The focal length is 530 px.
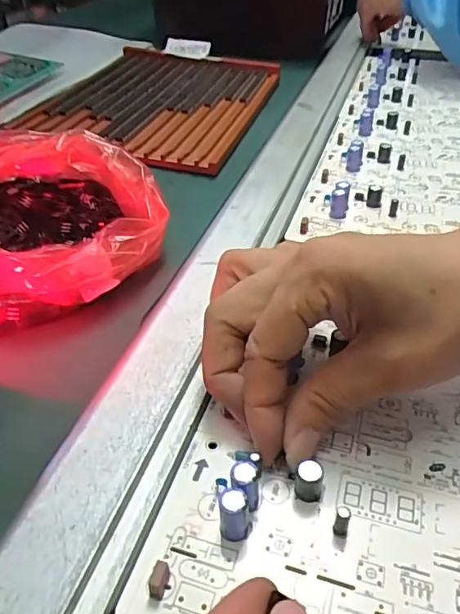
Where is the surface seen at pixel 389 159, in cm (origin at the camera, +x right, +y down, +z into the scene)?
(12.9, -11.9, 42.5)

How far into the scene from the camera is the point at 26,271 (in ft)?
0.833

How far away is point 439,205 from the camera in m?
0.374

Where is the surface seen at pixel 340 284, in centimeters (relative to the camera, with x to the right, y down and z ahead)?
(3.9, -0.8, 18.6)

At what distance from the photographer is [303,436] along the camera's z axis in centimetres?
20.6

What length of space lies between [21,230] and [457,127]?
1.270 feet

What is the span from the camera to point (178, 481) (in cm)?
20.9

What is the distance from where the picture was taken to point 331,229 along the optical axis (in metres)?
0.353

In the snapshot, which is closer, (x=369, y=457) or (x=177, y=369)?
(x=369, y=457)

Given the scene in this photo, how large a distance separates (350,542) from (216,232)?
0.657ft

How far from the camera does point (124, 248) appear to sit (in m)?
0.283

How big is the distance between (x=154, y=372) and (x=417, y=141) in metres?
0.345

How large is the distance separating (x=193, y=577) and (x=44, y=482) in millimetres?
65

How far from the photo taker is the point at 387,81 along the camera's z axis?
58.6 centimetres

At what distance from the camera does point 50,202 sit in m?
0.336

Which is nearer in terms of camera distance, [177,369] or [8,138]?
[177,369]

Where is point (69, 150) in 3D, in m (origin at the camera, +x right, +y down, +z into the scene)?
(-0.097, -0.095, 0.316)

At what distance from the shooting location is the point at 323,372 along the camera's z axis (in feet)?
0.675

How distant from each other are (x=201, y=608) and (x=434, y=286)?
0.133 meters

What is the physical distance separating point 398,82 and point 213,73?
0.689 ft

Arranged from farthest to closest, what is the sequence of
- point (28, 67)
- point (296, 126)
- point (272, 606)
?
1. point (28, 67)
2. point (296, 126)
3. point (272, 606)

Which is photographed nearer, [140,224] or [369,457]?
[369,457]

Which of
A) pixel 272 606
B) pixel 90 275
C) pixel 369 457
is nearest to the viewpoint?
pixel 272 606
